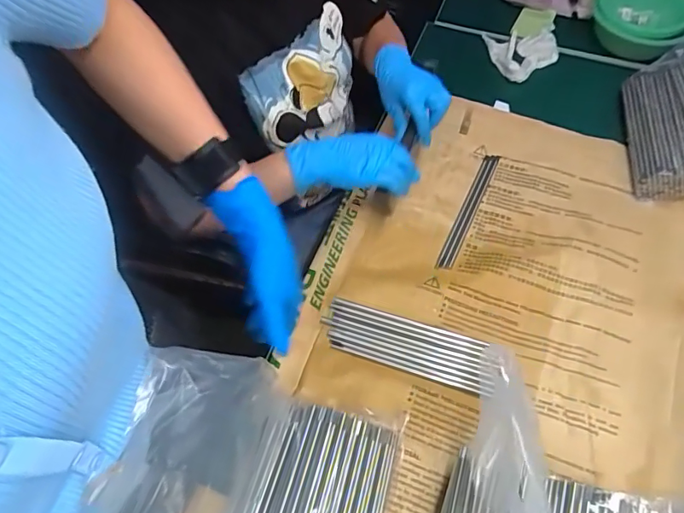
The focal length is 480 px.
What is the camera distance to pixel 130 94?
40.6 cm

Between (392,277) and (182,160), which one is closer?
(182,160)

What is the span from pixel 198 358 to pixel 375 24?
0.672m

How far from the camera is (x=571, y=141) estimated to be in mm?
801

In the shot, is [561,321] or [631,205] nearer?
[561,321]

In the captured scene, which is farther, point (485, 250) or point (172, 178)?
point (485, 250)

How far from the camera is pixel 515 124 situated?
82.6 cm

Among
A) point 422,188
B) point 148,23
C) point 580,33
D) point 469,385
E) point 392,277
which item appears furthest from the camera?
point 580,33

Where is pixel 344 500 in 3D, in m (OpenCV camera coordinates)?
(0.003, 0.253, 0.488)

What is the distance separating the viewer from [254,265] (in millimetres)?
464

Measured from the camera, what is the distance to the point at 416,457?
54.7 cm

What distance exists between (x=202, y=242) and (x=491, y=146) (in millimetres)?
522

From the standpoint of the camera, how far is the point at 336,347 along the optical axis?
62.3cm

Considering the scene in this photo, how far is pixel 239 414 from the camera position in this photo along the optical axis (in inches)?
19.13

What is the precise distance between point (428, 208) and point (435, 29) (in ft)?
1.540

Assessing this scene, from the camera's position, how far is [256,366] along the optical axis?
1.622 feet

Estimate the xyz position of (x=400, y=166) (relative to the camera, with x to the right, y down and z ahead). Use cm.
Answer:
(7.9, -11.9, 64.1)

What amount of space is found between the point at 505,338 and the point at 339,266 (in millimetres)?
244

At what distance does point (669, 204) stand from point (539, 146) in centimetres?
21.4

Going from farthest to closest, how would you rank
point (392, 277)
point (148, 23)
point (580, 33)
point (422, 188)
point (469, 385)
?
1. point (580, 33)
2. point (422, 188)
3. point (392, 277)
4. point (469, 385)
5. point (148, 23)

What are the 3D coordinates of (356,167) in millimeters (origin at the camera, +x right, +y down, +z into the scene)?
(20, -113, 616)

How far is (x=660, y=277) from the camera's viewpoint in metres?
0.645

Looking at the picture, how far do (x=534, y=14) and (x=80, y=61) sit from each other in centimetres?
89.3
